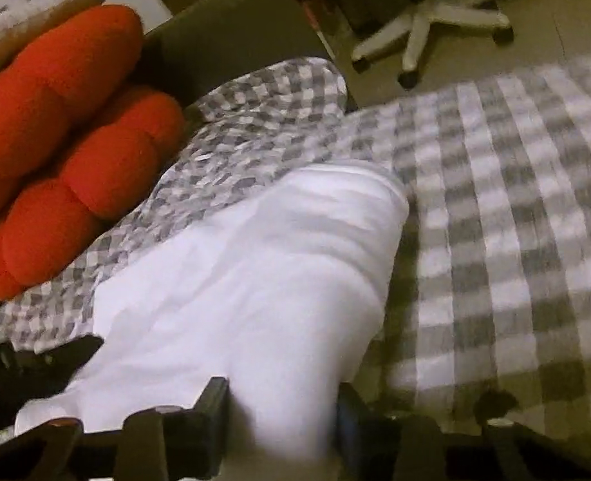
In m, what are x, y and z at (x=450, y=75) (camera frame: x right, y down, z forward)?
(0.422, -0.453, 1.206)

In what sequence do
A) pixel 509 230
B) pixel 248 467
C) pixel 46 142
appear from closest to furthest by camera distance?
pixel 248 467
pixel 509 230
pixel 46 142

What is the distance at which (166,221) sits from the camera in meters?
0.402

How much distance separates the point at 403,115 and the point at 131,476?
0.326 metres

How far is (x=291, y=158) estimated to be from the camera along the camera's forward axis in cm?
38.4

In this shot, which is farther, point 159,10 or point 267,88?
point 159,10

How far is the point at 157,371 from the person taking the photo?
16.8 cm

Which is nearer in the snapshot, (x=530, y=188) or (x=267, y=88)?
(x=530, y=188)

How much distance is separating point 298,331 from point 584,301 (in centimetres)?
11.4

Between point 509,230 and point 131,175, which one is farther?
point 131,175

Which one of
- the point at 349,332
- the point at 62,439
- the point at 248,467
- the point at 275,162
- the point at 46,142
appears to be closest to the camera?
the point at 62,439

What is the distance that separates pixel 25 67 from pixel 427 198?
0.449m

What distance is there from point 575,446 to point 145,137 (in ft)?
1.676

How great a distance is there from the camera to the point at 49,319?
43.4 cm

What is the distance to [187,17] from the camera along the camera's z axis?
0.598 metres

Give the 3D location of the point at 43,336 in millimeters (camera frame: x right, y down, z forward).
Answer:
(-251, 92, 424)

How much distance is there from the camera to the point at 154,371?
0.554 feet

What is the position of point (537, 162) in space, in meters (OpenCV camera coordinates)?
(0.128, -0.043, 0.230)

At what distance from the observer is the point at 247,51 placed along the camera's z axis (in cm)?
61.2

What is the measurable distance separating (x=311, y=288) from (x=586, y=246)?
0.400ft

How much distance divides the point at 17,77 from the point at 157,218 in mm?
235

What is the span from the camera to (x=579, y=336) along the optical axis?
0.153 metres

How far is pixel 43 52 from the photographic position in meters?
0.455
